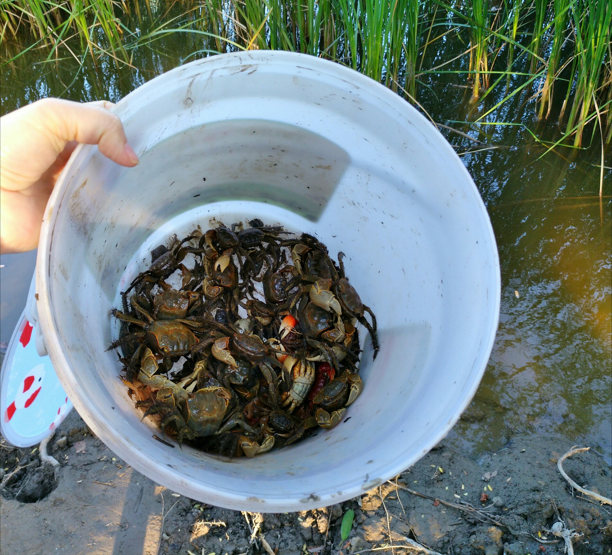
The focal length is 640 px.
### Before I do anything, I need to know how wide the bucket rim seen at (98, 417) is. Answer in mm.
262

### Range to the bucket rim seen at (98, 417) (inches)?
13.3

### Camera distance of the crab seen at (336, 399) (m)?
0.475

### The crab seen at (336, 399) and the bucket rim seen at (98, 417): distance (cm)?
19.0

